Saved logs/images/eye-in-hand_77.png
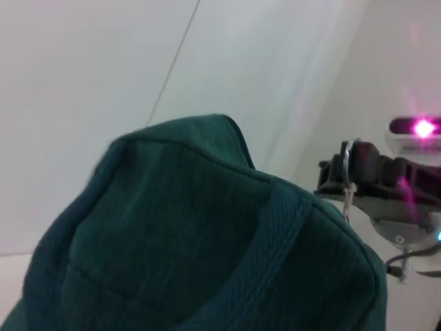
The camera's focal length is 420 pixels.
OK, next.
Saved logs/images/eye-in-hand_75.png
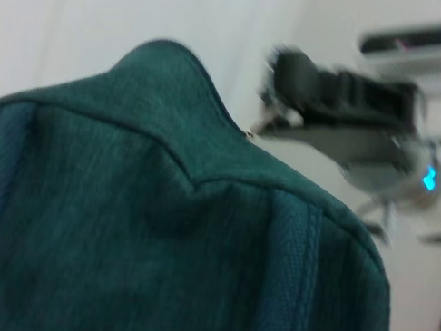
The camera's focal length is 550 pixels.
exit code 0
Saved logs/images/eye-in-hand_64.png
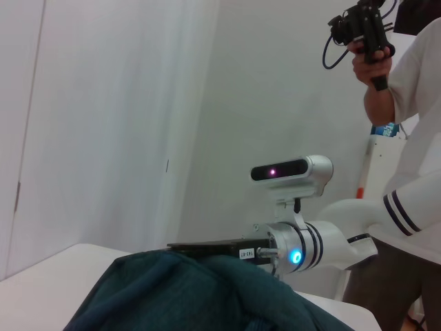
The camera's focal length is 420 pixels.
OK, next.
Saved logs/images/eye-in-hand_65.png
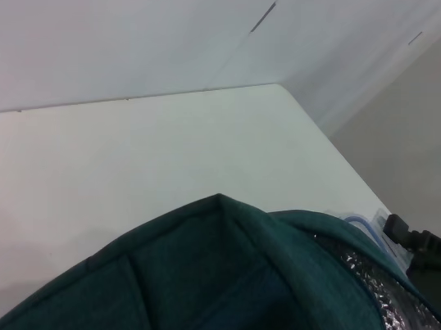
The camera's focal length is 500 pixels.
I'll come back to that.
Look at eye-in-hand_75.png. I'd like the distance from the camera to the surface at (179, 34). 83.3cm
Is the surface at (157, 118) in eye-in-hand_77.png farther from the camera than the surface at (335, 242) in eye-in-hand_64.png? yes
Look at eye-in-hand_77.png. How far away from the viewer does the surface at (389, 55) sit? 147.0cm
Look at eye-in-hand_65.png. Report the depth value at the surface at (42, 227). 38.1cm
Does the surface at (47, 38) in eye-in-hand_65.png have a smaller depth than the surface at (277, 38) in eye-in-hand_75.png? yes
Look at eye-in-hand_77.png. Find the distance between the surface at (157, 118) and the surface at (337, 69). 102.6cm
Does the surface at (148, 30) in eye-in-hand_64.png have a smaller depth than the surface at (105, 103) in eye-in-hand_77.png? no
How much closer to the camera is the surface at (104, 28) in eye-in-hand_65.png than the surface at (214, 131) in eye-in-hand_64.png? 114.4cm
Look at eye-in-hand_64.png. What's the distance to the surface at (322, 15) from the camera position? 149.8cm
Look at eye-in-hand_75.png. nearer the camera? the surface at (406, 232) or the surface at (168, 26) the surface at (168, 26)
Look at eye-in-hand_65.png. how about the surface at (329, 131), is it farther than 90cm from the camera yes
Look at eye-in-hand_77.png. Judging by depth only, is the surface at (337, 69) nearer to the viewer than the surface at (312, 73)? no
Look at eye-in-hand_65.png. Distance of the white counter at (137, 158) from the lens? 49.9cm
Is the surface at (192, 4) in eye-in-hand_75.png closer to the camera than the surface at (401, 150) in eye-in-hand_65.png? yes
